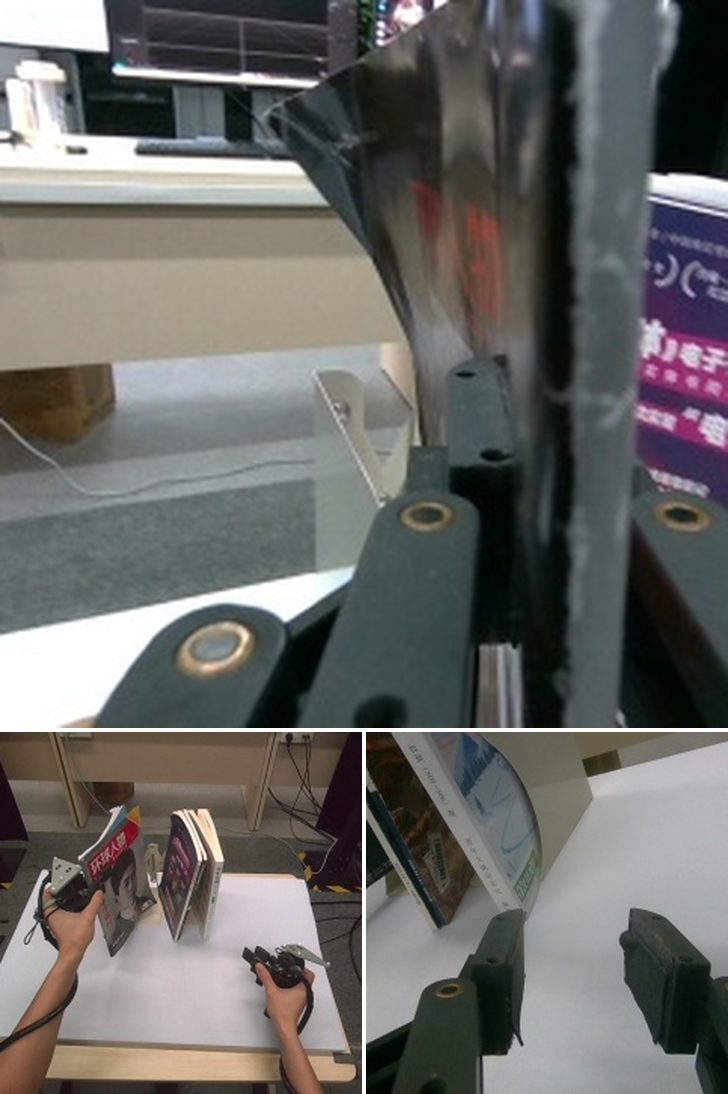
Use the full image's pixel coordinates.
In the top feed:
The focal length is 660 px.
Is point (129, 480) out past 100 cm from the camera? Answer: Yes
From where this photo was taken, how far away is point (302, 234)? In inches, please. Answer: ~59.1 in
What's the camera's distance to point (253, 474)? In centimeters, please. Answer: ~174.3 cm
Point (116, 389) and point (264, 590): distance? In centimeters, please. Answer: ~185.7 cm
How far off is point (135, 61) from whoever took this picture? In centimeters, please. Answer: ~167.6 cm
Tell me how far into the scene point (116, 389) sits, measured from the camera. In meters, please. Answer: ~2.144 m
